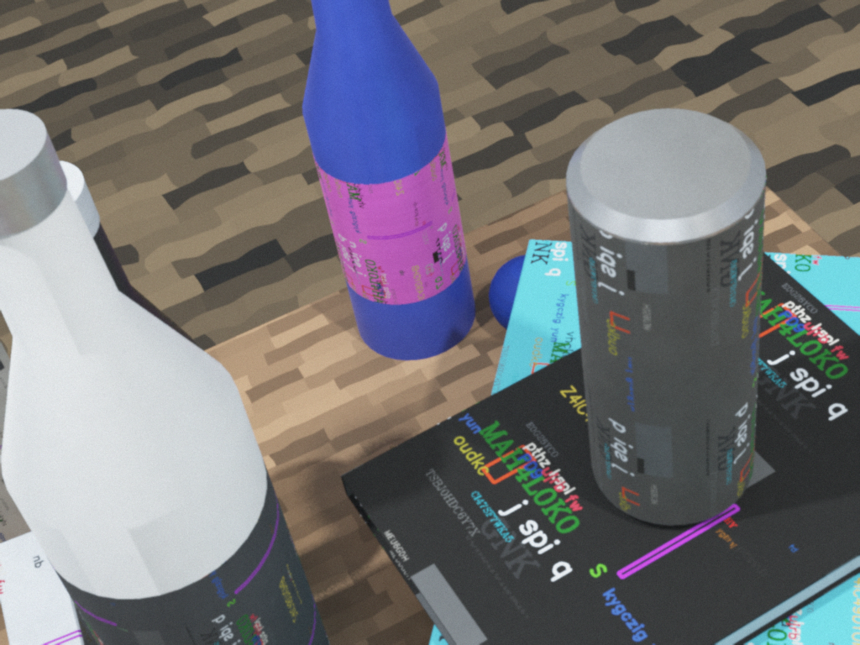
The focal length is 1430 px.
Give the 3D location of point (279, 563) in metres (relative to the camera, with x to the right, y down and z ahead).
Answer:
(-0.051, 0.081, 0.482)

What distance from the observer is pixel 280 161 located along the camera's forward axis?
69.65 inches

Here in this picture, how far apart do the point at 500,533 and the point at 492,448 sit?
3.6cm

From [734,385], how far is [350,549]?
0.26 m

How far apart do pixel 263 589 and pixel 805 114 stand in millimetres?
1359

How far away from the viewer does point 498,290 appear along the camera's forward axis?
0.68 m

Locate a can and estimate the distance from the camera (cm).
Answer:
[669,309], 38.6 cm

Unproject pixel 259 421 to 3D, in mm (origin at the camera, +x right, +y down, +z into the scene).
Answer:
(-82, 47, 688)

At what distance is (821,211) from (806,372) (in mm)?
1132

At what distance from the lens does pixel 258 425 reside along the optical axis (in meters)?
0.69

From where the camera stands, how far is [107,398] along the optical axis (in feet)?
1.33

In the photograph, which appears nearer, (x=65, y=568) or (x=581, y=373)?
(x=65, y=568)

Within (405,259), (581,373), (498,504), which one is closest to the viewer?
(498,504)

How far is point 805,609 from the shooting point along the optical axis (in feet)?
1.48

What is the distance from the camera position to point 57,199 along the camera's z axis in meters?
0.37

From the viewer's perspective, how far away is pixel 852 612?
44.7 cm

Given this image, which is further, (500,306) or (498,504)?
(500,306)

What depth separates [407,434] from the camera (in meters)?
0.67
